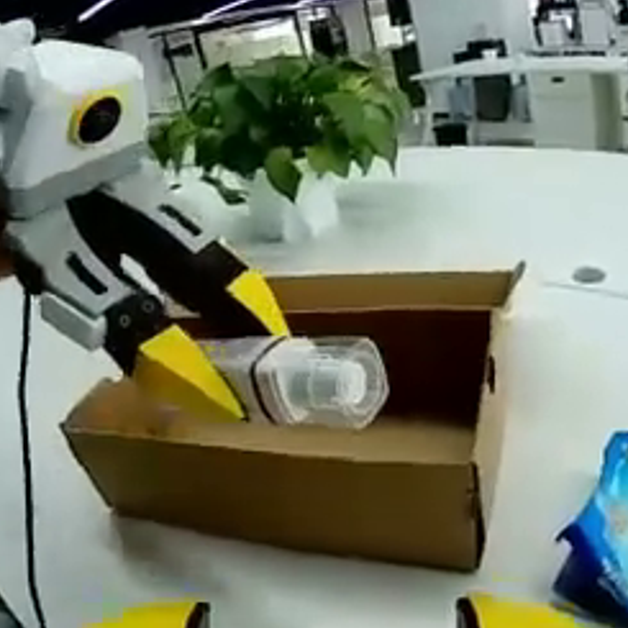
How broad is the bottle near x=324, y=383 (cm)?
3.2 centimeters

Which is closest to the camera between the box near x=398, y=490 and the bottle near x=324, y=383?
The bottle

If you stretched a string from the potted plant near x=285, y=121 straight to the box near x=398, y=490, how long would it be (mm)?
582 millimeters

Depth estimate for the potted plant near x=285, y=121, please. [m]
0.685 meters

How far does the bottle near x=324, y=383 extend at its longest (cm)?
6.2 centimeters

